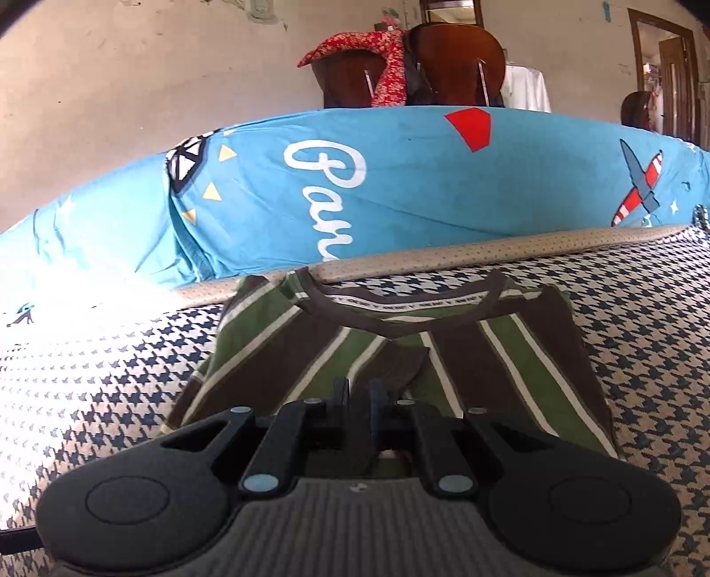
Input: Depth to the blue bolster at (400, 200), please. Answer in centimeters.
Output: 34.0 cm.
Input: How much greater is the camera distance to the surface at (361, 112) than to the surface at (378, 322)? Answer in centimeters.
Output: 6.4 cm.
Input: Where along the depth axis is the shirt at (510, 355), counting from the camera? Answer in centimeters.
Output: 21.7 cm.
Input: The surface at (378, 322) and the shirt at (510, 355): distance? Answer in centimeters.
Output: 10.5 cm.
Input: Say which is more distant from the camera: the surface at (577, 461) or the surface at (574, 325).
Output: The surface at (574, 325).
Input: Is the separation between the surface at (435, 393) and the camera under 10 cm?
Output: No.
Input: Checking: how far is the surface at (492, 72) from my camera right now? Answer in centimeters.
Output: 78.7 cm.
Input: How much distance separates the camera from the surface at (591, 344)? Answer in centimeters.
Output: 22.0 cm.
